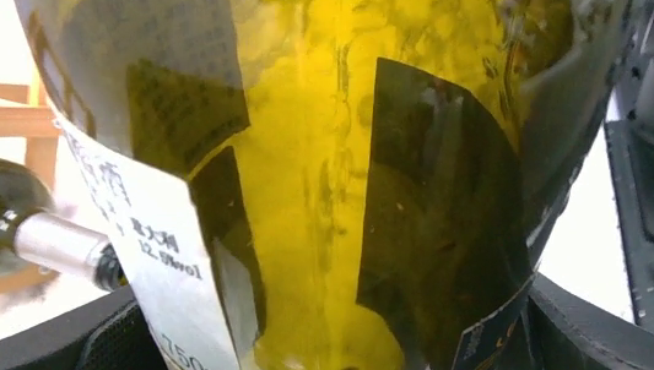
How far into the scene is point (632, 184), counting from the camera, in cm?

35.0 cm.

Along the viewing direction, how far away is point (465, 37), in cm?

5.0 cm.

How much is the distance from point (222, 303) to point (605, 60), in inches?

2.1 in.

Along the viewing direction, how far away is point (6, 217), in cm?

30.9 cm.

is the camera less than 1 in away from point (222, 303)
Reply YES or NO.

NO.

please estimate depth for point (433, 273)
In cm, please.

6.1 cm.

